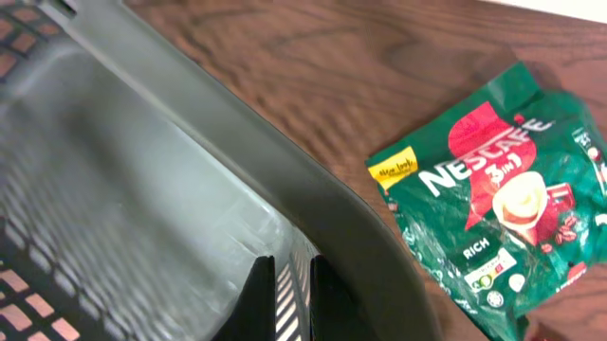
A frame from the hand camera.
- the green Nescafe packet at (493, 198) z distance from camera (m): 0.285
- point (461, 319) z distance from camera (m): 0.345
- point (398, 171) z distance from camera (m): 0.328
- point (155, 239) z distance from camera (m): 0.324
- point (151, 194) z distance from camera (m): 0.324
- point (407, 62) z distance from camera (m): 0.366
